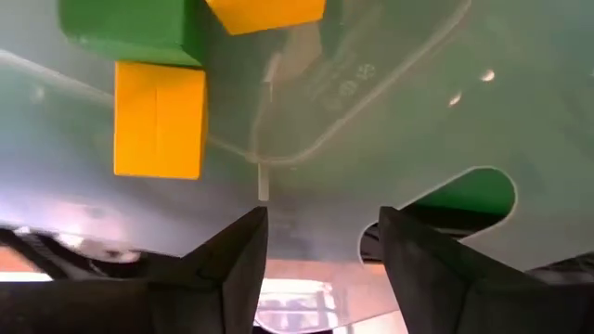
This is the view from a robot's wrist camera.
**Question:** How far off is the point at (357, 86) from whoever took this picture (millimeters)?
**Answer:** Maybe 124 mm.

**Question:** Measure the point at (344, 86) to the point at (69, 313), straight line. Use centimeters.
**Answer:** Just about 11.2 cm.

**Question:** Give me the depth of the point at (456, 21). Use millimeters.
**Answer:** 109 mm, roughly.

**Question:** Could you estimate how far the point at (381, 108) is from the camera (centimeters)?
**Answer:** It's roughly 13.6 cm from the lens.

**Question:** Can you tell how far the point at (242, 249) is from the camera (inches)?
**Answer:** Somewhere near 2.8 in.

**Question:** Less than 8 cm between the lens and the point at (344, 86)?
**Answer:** no

